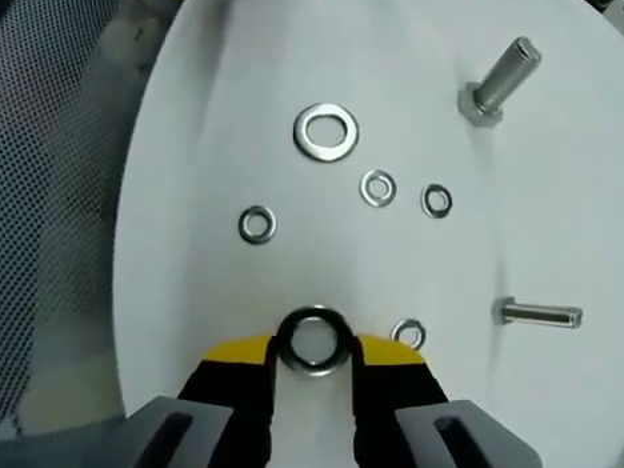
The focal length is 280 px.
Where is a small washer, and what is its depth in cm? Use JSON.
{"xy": [259, 211], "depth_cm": 14.2}
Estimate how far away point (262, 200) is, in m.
0.14
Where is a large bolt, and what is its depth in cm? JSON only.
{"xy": [482, 100], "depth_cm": 13.8}
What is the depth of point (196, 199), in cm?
14.4
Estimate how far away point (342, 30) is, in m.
0.17
